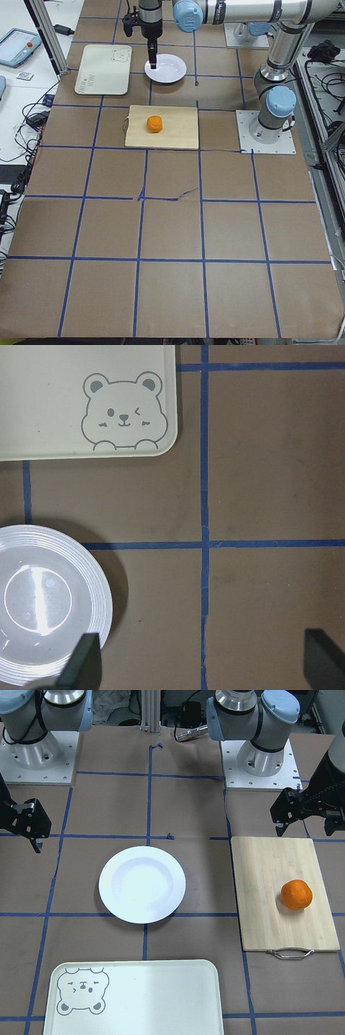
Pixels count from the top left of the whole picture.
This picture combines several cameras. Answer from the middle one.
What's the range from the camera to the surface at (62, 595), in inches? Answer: That's 18.5 in.
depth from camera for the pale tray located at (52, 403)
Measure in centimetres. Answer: Around 44.6 cm.
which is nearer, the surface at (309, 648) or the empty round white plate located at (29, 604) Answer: Going with the surface at (309, 648).
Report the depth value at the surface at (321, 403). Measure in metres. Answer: 0.443 m.
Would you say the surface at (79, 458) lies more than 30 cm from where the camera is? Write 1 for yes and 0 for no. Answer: 1
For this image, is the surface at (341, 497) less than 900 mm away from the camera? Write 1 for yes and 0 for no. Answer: 1
